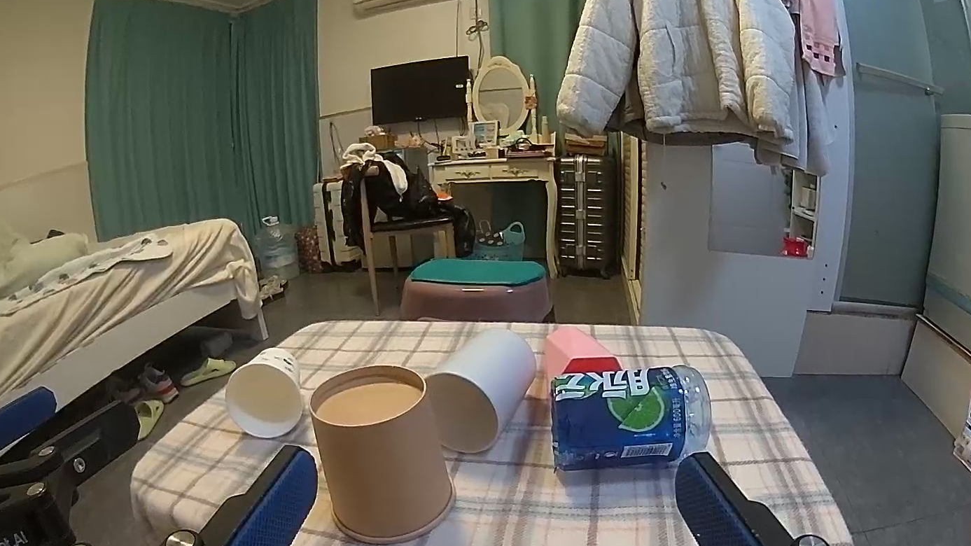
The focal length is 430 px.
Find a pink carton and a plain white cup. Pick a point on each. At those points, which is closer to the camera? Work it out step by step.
Pink carton: pixel (570, 351), depth ~ 35.2 cm
Plain white cup: pixel (477, 392), depth ~ 30.3 cm
Depths: 30.3 < 35.2
Closer: plain white cup
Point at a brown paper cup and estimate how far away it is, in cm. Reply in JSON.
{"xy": [372, 417], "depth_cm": 23.4}
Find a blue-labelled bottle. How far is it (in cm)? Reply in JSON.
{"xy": [632, 417], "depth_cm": 27.1}
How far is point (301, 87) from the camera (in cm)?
288.3
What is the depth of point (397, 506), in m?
0.237
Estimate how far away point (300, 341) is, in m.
0.539
